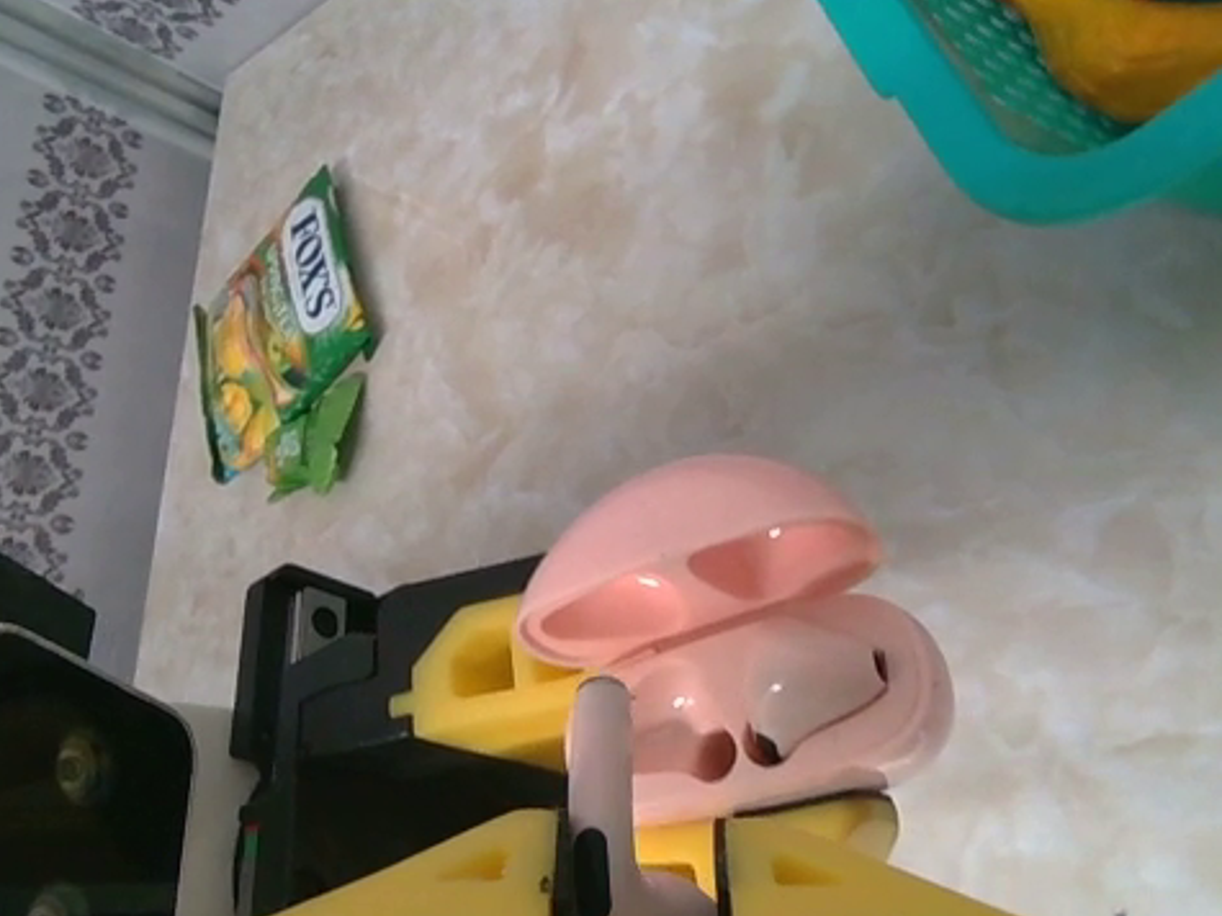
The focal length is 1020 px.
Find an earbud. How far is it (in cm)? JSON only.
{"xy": [814, 675], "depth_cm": 11.6}
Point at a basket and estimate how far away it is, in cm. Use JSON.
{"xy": [940, 50], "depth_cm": 22.6}
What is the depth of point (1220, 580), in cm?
26.1
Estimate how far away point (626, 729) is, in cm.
9.8
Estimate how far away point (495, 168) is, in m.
0.511
